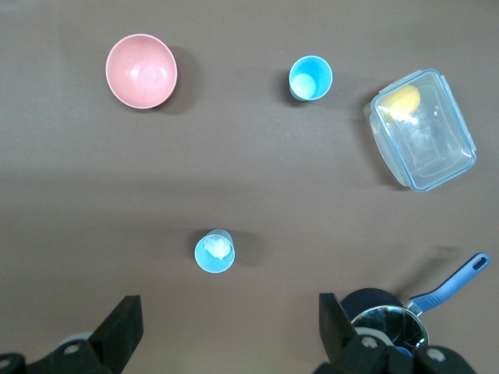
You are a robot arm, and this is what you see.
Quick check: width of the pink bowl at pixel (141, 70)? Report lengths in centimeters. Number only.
13.4
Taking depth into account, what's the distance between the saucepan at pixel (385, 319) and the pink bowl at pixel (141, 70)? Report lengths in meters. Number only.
0.692
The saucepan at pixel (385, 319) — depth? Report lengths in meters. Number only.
0.595
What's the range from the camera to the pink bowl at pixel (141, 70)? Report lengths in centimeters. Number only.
59.3
